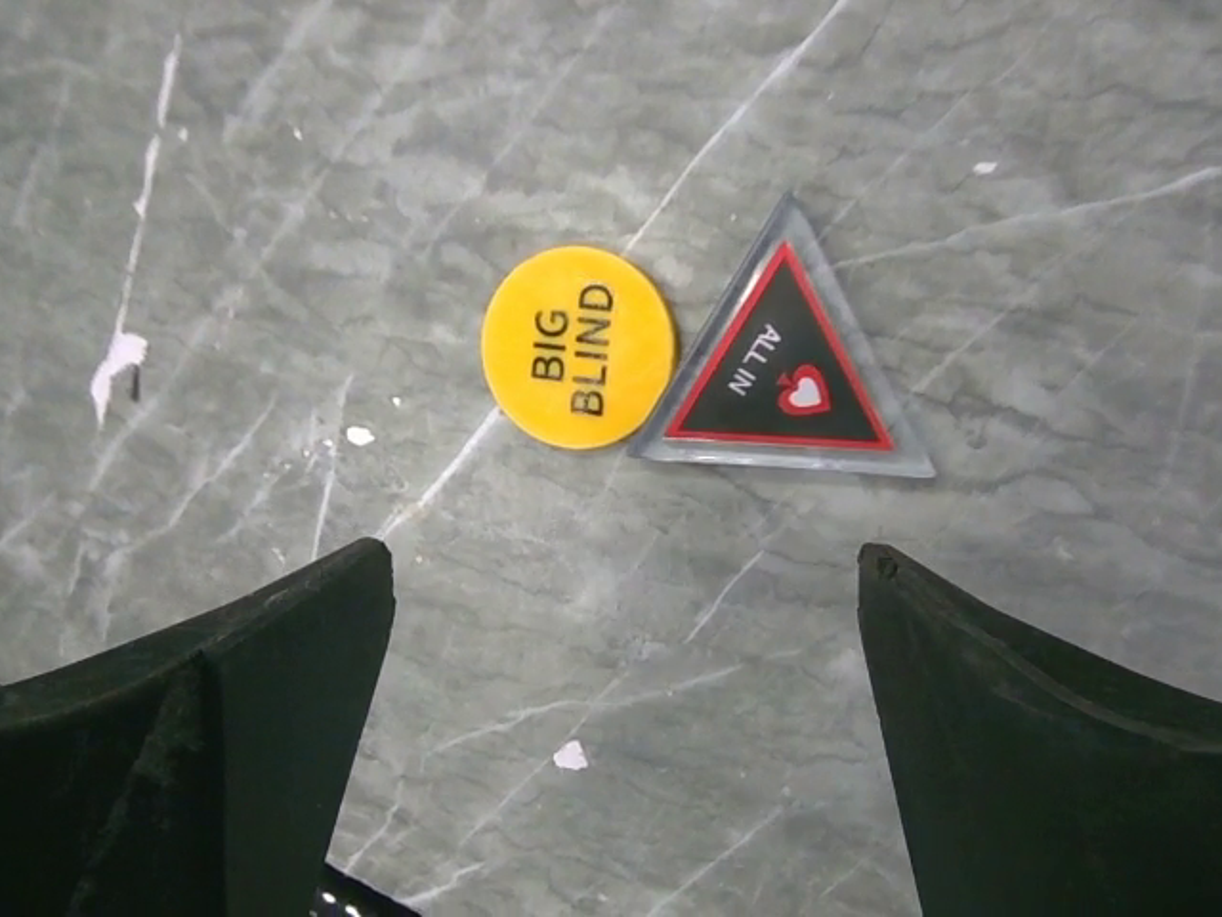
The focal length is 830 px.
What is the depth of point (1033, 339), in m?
0.185
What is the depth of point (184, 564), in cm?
25.1
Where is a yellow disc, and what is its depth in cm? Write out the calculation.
Location: (579, 335)
Edges: (493, 296), (660, 396)
Size in the image = √((660 − 493)² + (396 − 296)²) = 195 px
Actual size ≈ 4.9 cm
Depth = focal length × actual size / size in the image = 830 × 4.9 / 195 = 20.9 cm
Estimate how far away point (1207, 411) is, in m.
0.179
